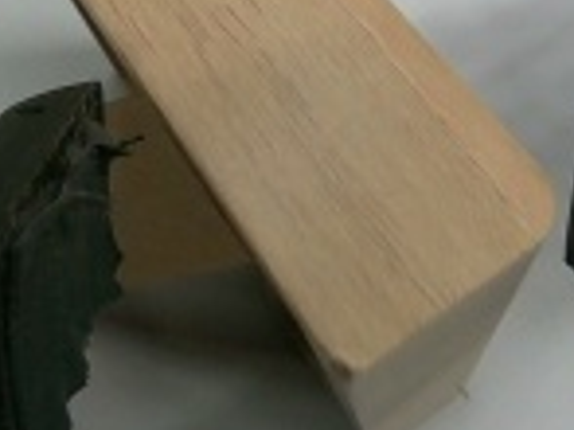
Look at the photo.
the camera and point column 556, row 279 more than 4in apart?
Yes.
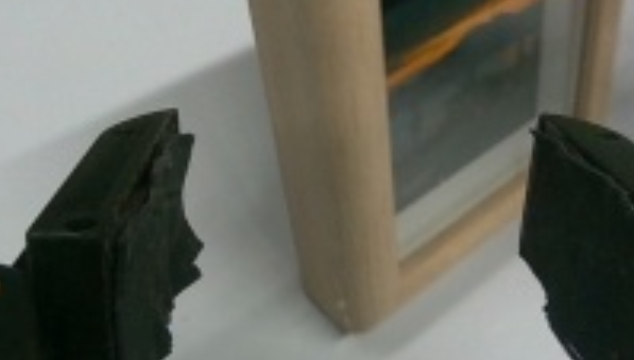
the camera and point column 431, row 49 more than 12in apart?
No.
